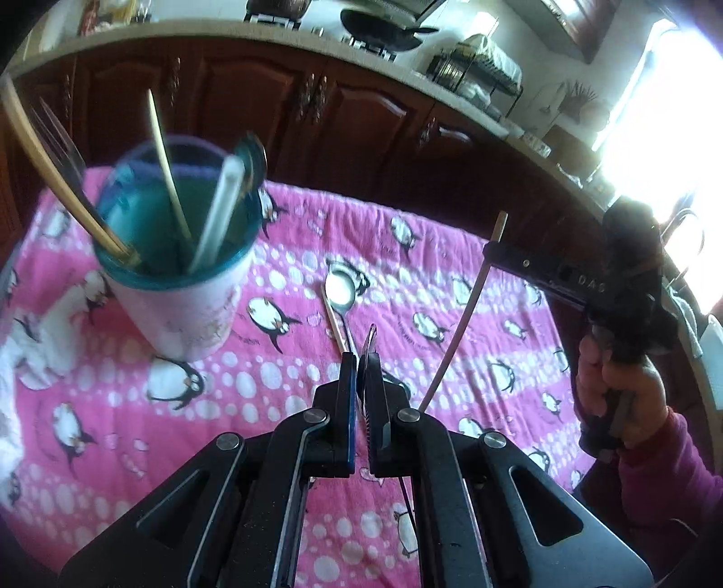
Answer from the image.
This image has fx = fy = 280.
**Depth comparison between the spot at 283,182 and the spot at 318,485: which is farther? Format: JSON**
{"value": "spot at 283,182"}

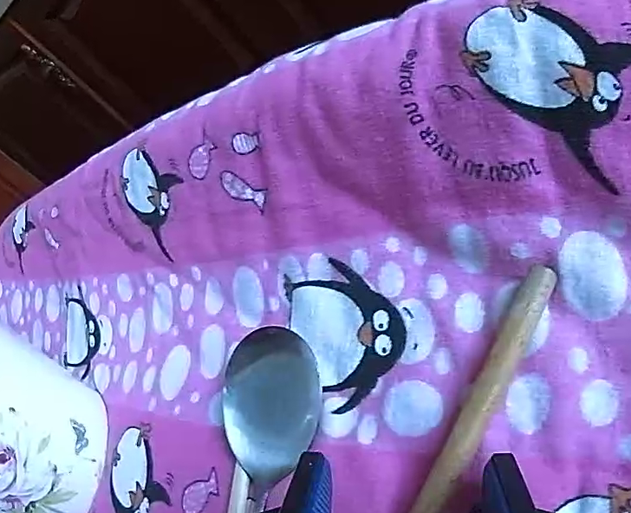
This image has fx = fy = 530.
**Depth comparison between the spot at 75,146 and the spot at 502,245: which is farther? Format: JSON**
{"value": "spot at 75,146"}

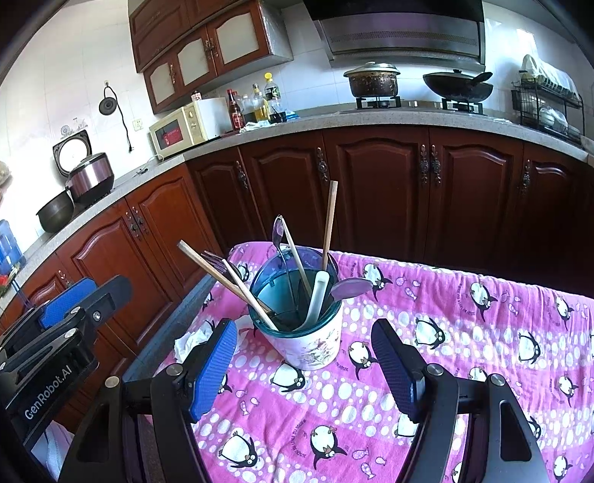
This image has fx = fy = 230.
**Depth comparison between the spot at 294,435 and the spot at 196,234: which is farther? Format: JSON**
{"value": "spot at 196,234"}

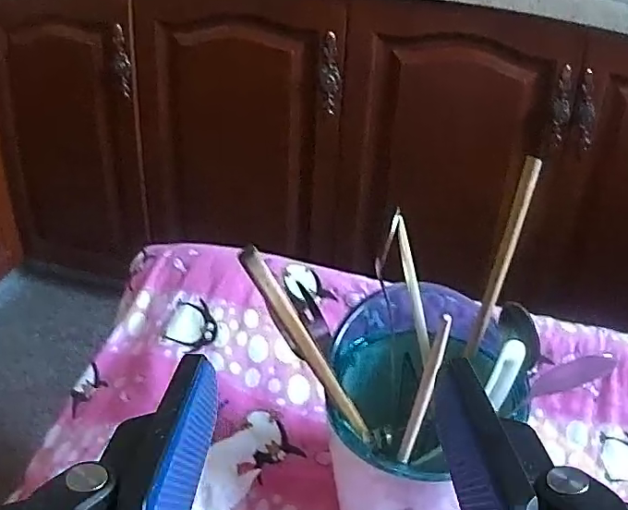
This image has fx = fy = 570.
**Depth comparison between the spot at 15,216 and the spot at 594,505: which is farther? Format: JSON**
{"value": "spot at 15,216"}

